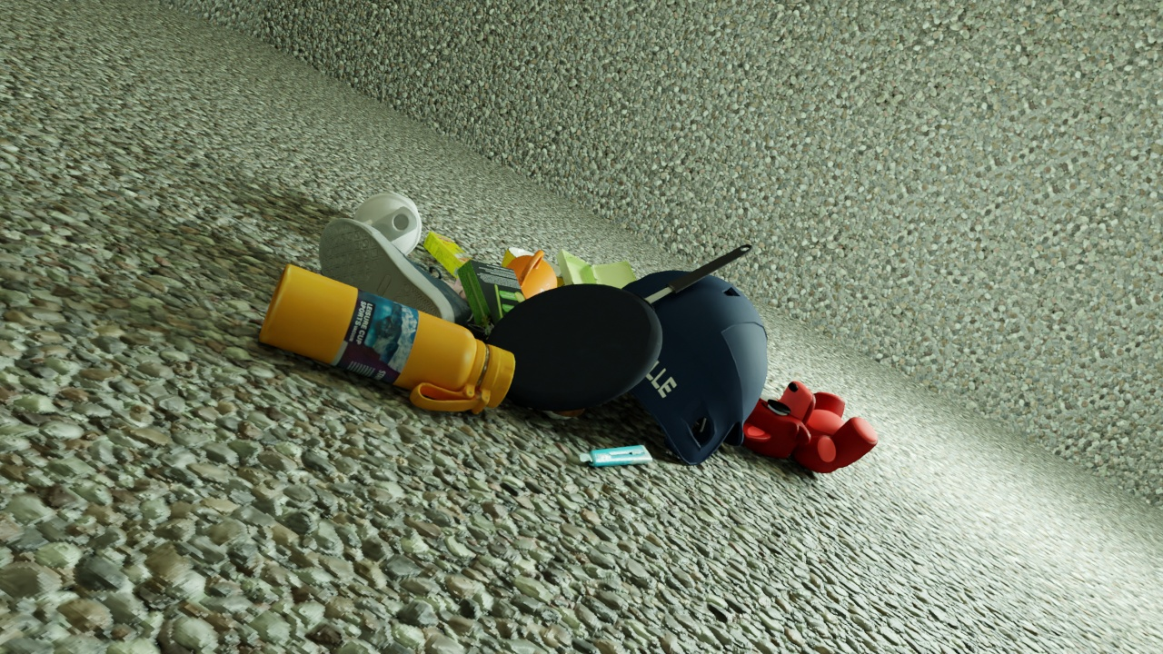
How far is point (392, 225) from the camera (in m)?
1.194
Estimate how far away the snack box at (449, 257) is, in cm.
133.8
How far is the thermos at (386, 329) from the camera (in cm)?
79.4
